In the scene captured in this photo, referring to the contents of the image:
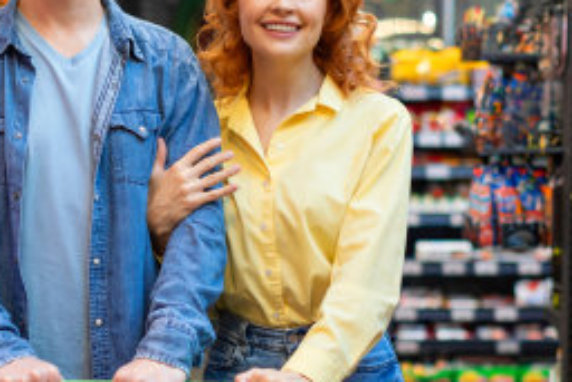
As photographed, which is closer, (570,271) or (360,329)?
(360,329)

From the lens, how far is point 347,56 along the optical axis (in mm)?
2765

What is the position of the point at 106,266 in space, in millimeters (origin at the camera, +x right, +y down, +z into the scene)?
(-321, 136, 2543)

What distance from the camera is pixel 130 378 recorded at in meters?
2.22

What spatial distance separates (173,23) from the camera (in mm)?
12885

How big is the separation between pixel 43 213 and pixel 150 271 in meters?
0.23

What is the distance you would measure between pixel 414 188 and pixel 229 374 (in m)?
4.59

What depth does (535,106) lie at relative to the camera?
5691 millimetres

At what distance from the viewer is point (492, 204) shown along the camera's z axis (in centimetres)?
546

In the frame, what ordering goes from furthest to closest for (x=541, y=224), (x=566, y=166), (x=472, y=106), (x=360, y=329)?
1. (x=472, y=106)
2. (x=541, y=224)
3. (x=566, y=166)
4. (x=360, y=329)

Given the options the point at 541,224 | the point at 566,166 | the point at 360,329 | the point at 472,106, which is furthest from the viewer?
the point at 472,106

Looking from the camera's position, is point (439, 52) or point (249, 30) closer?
point (249, 30)

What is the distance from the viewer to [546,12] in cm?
505

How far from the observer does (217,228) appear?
2556 mm

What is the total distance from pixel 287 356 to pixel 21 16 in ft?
2.62

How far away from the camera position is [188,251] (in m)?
2.50

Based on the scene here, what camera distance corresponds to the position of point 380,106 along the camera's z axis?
2.74m

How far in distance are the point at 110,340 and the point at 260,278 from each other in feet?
1.02

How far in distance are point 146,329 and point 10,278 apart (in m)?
0.27

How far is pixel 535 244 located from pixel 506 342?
1.37 metres

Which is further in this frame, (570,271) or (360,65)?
(570,271)

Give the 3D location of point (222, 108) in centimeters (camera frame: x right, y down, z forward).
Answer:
(-12, -16, 279)

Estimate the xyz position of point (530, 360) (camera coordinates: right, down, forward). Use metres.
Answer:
(1.15, 0.80, 6.85)
